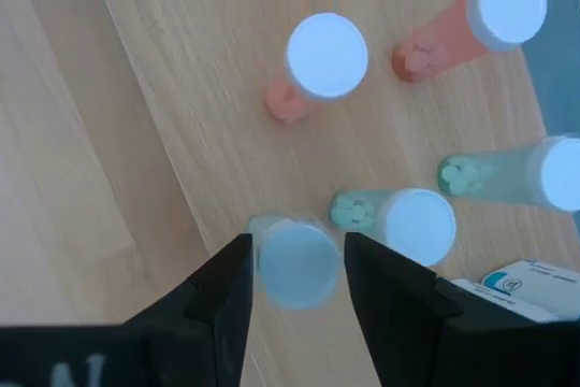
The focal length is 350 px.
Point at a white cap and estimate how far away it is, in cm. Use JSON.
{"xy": [327, 55], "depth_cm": 11.1}
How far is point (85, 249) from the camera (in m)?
0.203
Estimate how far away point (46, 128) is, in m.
0.197
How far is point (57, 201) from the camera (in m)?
0.200
